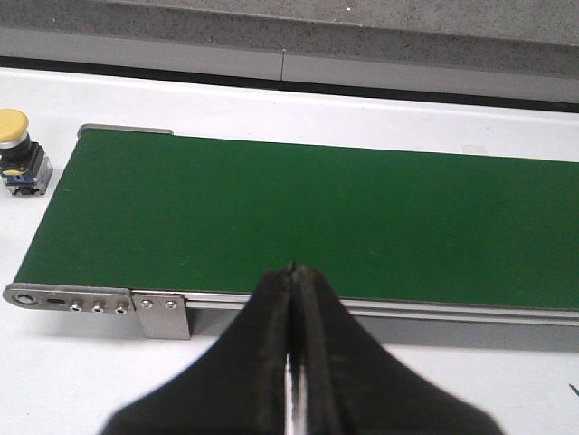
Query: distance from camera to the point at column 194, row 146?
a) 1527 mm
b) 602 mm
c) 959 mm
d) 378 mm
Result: d
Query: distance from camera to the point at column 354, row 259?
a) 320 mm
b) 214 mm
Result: a
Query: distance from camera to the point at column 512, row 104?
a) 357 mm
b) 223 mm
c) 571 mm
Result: c
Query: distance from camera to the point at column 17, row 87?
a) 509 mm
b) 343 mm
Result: a
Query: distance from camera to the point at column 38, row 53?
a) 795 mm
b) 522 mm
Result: b
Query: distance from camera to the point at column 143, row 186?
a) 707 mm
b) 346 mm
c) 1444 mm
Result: b
